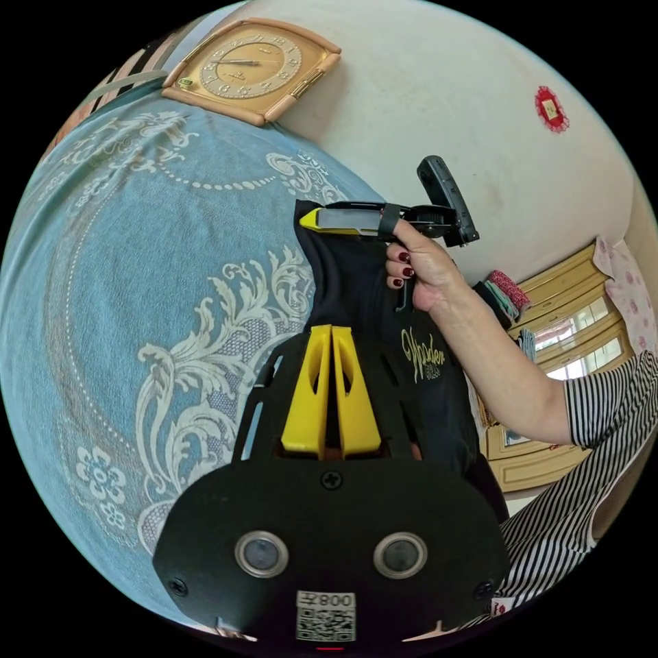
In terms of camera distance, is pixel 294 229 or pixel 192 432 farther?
pixel 294 229

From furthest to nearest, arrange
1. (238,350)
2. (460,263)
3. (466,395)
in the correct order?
1. (460,263)
2. (466,395)
3. (238,350)

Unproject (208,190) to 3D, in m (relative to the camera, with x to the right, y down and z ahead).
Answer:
(-0.203, -0.240, 0.229)

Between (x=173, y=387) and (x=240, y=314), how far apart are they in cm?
11.4

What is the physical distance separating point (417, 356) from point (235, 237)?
49.4 centimetres

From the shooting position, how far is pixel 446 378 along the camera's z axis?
1.963 feet

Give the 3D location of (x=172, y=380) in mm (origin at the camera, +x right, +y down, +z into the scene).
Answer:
(-148, 44, 141)

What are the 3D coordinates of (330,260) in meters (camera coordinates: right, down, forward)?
(0.000, -0.133, 0.332)

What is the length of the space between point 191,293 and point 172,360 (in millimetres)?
78

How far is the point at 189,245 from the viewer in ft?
0.629

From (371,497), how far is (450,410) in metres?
0.672

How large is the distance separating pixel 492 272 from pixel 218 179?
2.353 meters

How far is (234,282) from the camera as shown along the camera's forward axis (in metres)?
0.224

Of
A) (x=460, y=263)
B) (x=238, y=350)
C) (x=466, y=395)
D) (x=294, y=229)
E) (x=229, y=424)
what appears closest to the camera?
(x=229, y=424)

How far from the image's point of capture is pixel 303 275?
31.1cm

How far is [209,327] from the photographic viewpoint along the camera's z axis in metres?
0.185

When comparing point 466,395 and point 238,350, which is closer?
point 238,350

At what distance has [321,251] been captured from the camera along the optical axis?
33.2 centimetres

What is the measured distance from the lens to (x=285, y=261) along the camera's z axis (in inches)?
11.57

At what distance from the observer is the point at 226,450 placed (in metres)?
0.151

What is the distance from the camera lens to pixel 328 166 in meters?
0.598

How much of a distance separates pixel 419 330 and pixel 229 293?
529 millimetres

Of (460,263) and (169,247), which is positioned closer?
(169,247)
